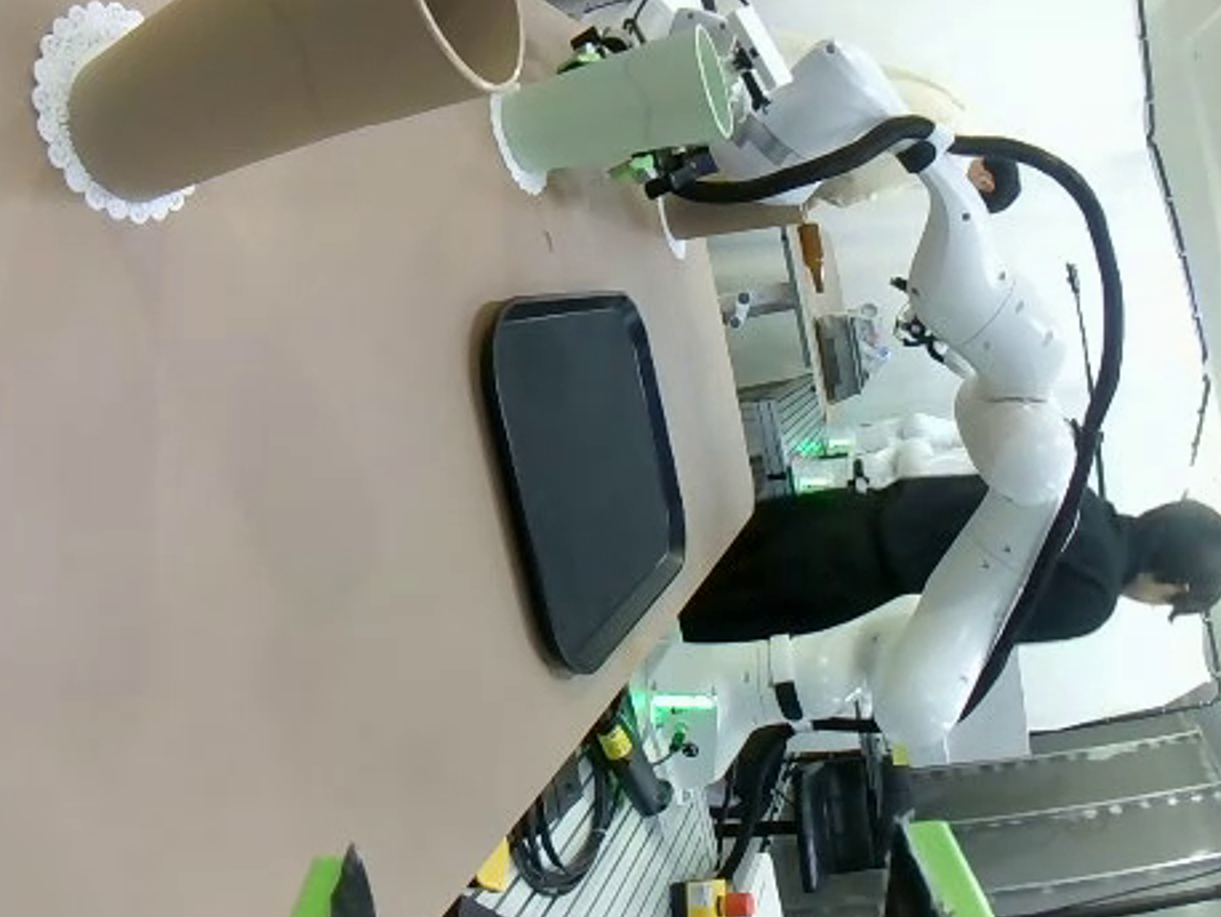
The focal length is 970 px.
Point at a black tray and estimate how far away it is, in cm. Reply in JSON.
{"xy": [582, 467], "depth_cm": 72.0}
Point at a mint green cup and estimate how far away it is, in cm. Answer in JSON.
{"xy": [614, 110], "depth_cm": 65.1}
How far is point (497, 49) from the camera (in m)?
0.301
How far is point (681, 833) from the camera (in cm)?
125.4
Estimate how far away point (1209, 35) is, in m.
3.245
